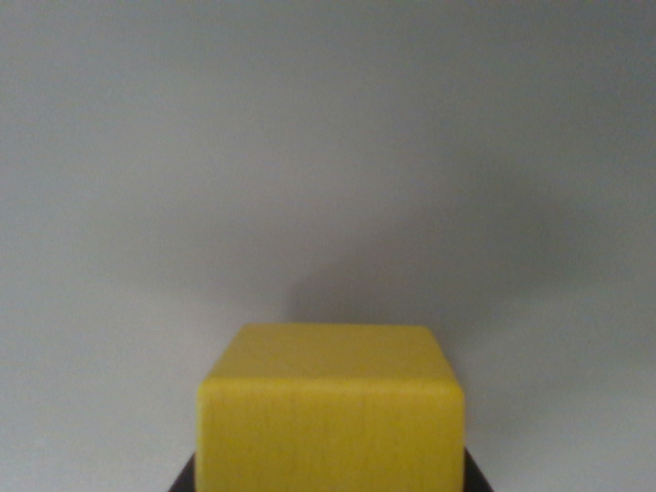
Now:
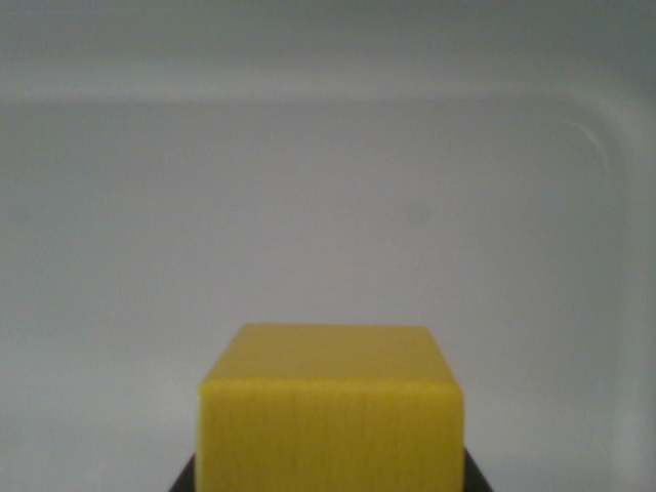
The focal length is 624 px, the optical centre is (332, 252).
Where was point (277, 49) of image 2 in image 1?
out of view
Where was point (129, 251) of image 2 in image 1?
out of view
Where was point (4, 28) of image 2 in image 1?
out of view
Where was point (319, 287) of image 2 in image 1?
hidden
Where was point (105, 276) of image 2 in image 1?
out of view
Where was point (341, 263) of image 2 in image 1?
hidden
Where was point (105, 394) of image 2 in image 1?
out of view
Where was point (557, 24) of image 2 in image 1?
out of view
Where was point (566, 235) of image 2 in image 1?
out of view
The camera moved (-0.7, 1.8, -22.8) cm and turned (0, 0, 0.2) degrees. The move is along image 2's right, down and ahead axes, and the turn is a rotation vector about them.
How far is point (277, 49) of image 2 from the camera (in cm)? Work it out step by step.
Match in image 1: out of view, so can't triangulate
Depth ≈ 36.3 cm
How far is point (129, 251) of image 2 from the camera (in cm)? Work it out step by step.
Match in image 1: out of view, so can't triangulate
Depth ≈ 38.2 cm
